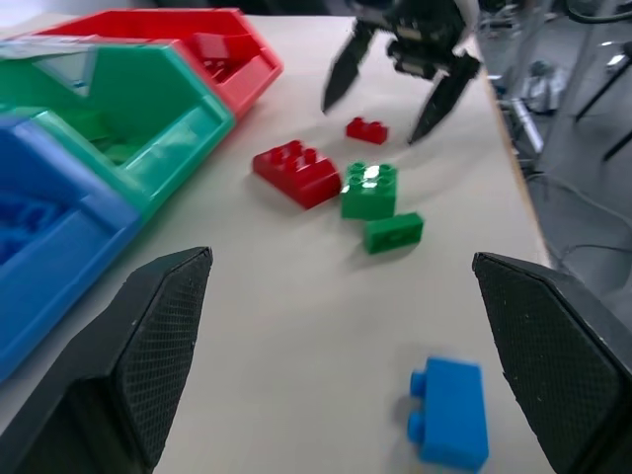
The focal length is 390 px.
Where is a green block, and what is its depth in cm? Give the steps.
Position in the image: (369, 188)
Edge pixels: (342, 189), (396, 193)
Apparent size = sqrt((396 - 342)**2 + (193 - 189)**2) = 54 px
True size ~ 3.1 cm
Distance from the camera = focal length * true size / apparent size = 390 * 3.1 / 54 = 22.4 cm
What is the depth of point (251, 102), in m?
0.320
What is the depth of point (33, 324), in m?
0.148
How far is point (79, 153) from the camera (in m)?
0.189
